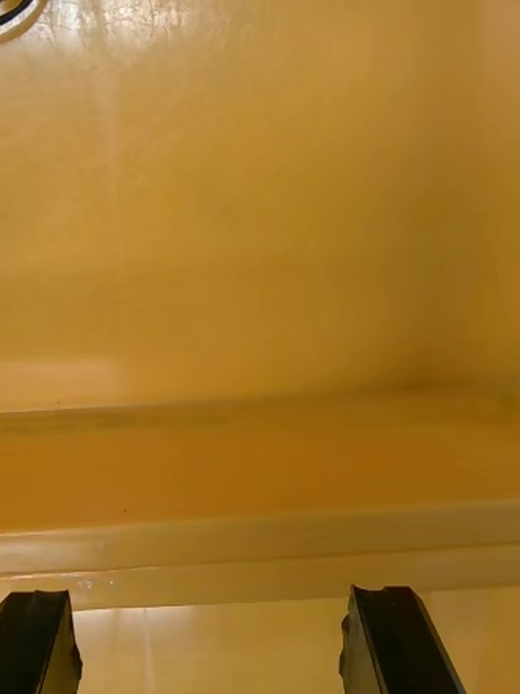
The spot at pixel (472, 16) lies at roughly 19 cm from the camera.
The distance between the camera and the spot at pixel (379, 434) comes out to 21 cm.
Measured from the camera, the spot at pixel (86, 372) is 22 cm away.
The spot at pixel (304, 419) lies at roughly 22 cm from the camera.
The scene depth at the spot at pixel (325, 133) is 20 cm.
